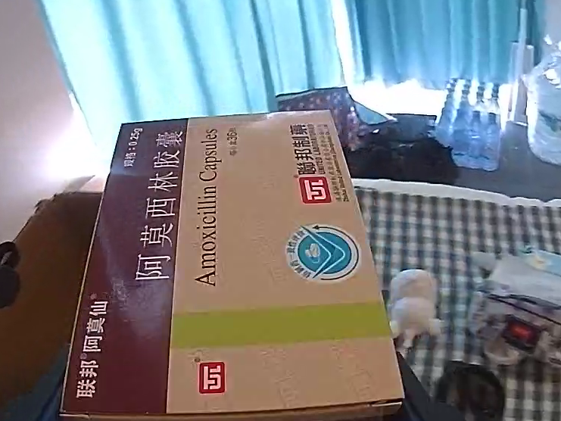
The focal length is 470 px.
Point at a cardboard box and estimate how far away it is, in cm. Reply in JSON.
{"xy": [231, 322], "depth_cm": 10.4}
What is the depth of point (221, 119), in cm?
15.5
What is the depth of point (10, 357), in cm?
41.2
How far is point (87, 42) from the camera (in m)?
0.817
